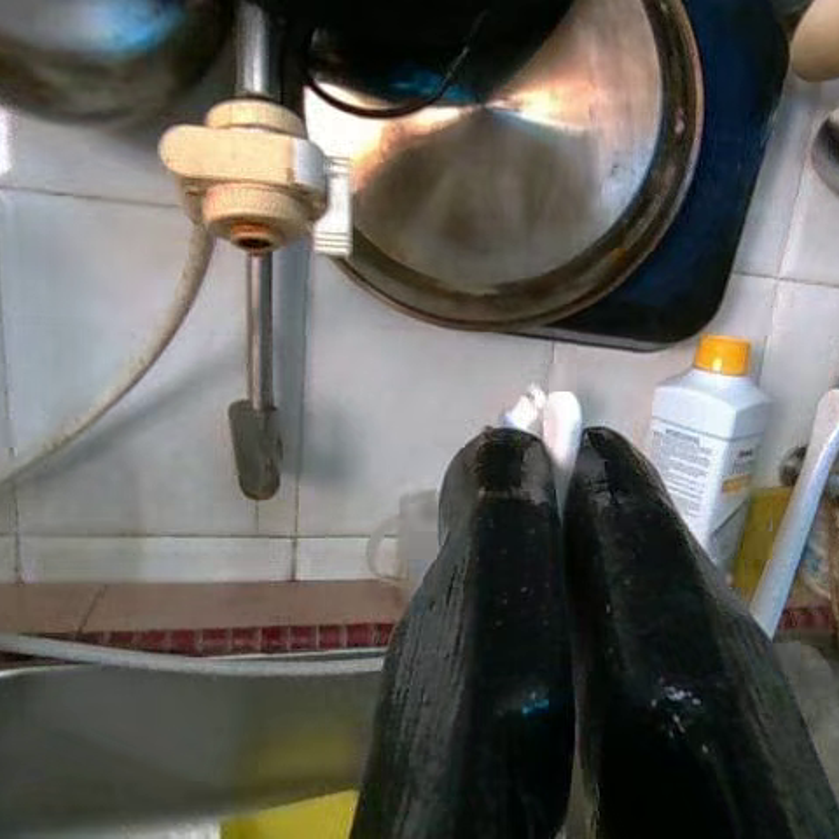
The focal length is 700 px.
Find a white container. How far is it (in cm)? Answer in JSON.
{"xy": [708, 411], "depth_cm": 50.9}
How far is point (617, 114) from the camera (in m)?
0.420
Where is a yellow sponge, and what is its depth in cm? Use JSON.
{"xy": [336, 813], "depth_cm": 49.3}
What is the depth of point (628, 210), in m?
0.438
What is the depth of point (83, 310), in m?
0.460
